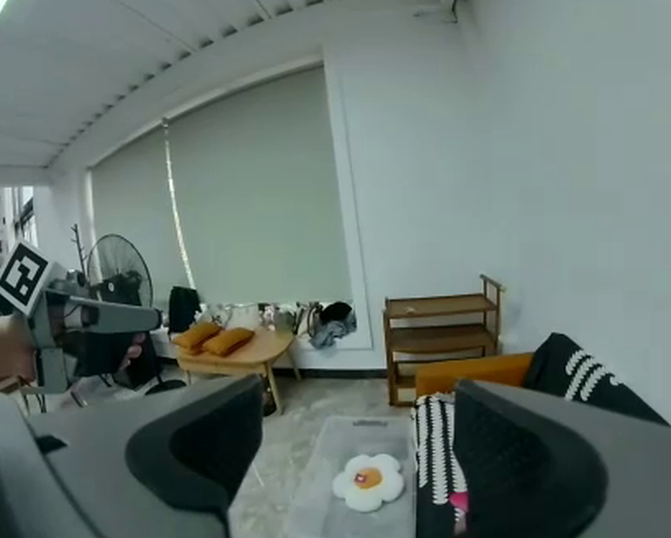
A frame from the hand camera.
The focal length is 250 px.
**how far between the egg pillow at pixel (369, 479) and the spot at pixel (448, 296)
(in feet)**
That's roughly 4.0 feet.

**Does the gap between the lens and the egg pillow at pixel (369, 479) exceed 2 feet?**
Yep.

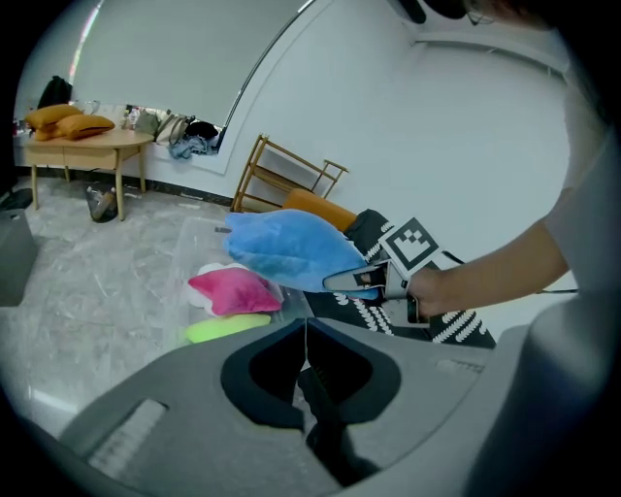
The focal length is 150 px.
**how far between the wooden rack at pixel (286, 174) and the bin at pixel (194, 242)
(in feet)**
That's roughly 3.5 feet.

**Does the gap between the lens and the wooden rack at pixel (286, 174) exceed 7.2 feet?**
Nope.

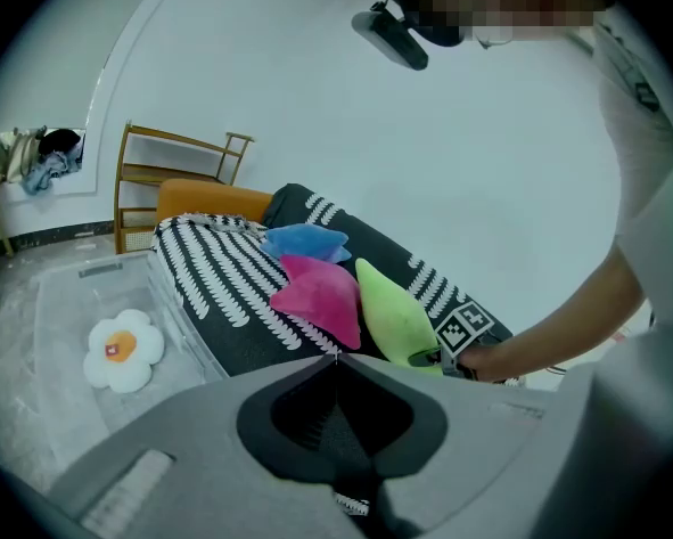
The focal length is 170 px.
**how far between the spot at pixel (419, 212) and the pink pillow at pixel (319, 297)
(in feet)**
That's roughly 2.2 feet.

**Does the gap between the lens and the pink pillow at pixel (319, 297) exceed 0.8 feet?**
Yep.

